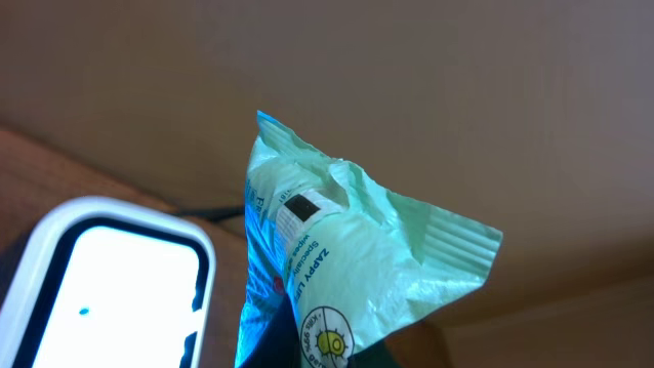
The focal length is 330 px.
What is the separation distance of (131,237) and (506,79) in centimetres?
24.1

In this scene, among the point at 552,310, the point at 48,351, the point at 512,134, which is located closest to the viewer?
the point at 48,351

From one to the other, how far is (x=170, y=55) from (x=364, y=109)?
0.123m

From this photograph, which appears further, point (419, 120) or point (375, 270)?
point (419, 120)

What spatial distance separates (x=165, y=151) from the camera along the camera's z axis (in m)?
0.239

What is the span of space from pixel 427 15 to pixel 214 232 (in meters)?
0.254

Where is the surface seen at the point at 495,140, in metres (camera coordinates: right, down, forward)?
(0.137, -0.035, 0.270)

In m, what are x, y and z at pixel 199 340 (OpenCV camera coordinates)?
(-0.067, 0.082, 0.172)

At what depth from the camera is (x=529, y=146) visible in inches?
11.05

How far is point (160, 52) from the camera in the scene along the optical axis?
7.10 inches

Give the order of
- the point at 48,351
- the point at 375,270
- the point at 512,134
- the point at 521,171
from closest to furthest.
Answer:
the point at 375,270 < the point at 48,351 < the point at 512,134 < the point at 521,171

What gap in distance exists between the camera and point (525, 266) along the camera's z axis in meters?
0.489

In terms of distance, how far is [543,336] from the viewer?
647 mm

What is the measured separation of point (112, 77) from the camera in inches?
7.41

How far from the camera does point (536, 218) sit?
0.382 meters

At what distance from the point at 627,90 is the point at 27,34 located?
37.9cm

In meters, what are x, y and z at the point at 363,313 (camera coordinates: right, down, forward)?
(0.007, 0.026, 0.067)

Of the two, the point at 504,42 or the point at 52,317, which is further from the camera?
the point at 504,42

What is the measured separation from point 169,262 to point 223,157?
104 millimetres

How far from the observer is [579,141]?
28.3 centimetres

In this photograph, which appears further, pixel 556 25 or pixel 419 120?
pixel 419 120

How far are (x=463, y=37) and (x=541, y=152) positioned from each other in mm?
155

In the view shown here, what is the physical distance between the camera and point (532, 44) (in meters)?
0.202
